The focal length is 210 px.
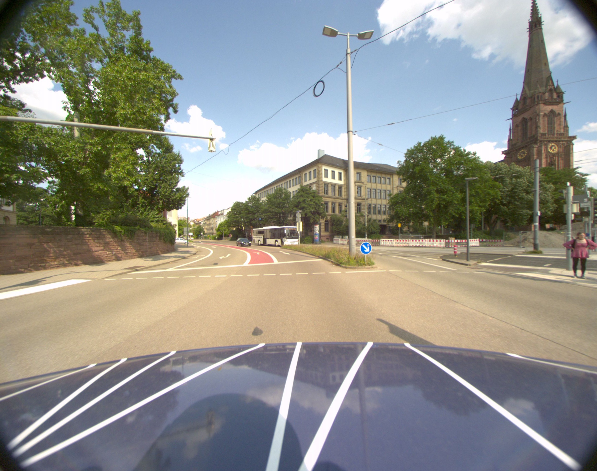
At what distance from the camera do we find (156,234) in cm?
2011

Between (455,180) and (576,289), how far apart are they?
41195mm

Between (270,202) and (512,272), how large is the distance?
1921 inches

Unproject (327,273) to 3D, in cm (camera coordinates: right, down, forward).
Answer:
(131, 168, 984)

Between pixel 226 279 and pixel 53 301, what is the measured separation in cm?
513

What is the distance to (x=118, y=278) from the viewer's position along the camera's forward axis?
33.6 ft

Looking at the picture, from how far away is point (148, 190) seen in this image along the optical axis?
95.1 ft

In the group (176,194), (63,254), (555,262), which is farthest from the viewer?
(176,194)

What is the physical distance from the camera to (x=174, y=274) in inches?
425

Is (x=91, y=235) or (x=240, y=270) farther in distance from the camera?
(x=91, y=235)

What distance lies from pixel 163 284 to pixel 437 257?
18.4m

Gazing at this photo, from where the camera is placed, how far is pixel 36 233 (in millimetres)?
10684

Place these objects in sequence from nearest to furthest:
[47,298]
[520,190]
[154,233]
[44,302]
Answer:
[44,302] < [47,298] < [154,233] < [520,190]

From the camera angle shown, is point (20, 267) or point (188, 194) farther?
point (188, 194)

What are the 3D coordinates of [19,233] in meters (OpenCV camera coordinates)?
(-13.50, -0.23, 10.09)

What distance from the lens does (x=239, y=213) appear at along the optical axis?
260 feet

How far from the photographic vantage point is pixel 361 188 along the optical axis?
5573cm

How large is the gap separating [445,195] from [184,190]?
4291cm

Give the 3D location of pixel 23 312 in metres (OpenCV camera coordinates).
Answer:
(-7.27, 1.97, 5.51)

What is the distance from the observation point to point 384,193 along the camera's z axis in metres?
59.5

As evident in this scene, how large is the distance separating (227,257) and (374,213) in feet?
160

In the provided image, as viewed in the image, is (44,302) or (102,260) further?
(102,260)

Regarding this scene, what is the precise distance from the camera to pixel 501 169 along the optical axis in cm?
3957
